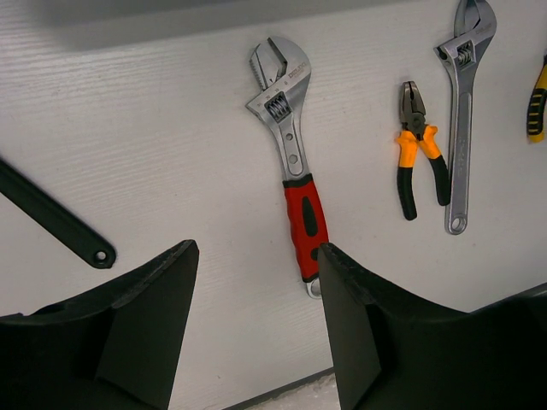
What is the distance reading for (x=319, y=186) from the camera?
0.330 metres

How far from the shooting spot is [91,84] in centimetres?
26.0

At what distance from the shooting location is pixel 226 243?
0.318 metres

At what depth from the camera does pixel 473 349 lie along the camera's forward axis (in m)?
0.043

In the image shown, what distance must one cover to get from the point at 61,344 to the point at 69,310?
0.018 metres

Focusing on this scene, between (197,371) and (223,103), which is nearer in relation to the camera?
(223,103)

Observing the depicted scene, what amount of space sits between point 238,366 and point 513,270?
14.50 inches

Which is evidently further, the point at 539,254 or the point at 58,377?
the point at 539,254

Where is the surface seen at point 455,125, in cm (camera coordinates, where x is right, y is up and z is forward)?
(19.4, 8.9, 34.8)

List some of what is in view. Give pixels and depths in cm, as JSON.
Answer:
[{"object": "orange pliers", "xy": [408, 154], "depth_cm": 33.6}, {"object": "red-handled wrench", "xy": [291, 162], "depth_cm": 31.1}, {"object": "silver wrench", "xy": [462, 111], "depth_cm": 34.6}]

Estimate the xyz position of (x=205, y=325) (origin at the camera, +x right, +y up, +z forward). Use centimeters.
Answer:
(-6.4, -11.4, 33.1)

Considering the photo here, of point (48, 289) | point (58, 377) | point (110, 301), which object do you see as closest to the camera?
point (58, 377)

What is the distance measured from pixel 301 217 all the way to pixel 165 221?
0.409 feet

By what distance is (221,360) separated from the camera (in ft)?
1.134

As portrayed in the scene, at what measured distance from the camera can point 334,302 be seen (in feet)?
0.384

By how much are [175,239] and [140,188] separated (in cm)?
5.5

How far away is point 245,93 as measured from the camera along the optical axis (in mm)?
292

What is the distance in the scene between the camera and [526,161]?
0.394 metres
